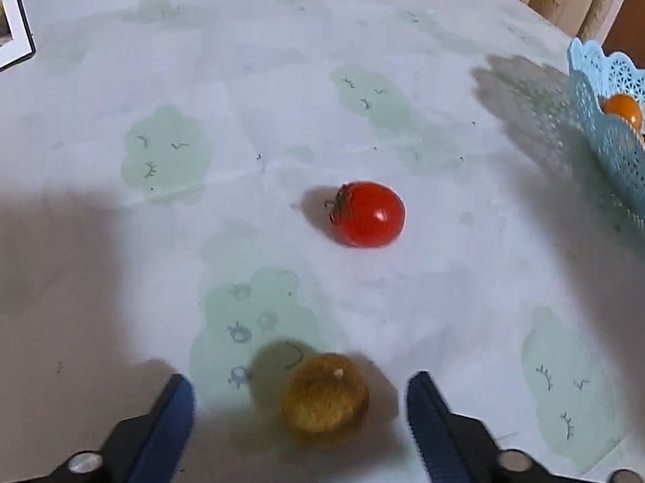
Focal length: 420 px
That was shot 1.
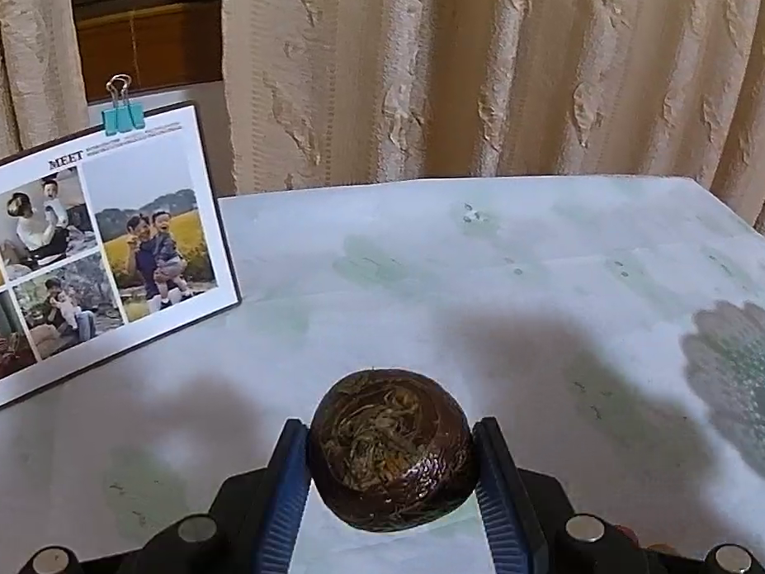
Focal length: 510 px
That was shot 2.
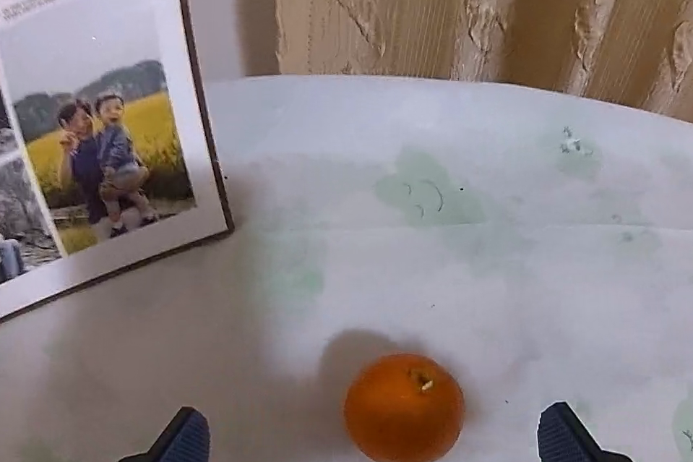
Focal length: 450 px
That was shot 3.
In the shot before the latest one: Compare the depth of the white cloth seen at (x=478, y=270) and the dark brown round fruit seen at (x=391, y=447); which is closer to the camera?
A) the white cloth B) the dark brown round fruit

B

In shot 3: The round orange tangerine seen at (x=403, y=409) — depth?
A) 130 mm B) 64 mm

A

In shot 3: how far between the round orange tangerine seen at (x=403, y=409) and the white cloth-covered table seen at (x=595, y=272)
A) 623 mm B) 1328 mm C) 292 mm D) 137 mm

D

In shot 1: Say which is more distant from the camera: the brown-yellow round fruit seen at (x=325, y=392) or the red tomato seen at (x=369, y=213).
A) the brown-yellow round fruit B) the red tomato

B

